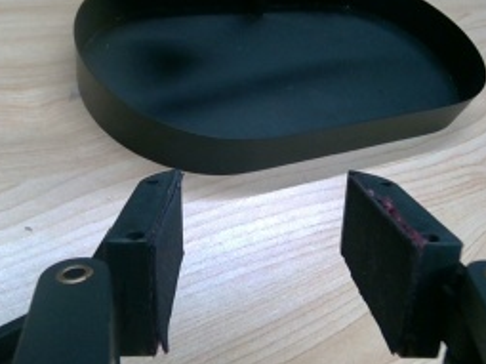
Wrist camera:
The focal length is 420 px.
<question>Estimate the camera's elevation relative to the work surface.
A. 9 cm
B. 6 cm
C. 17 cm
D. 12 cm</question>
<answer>C. 17 cm</answer>
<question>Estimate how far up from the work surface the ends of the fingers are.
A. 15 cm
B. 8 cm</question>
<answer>B. 8 cm</answer>
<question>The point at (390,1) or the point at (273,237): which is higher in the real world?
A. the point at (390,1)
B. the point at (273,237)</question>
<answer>A. the point at (390,1)</answer>
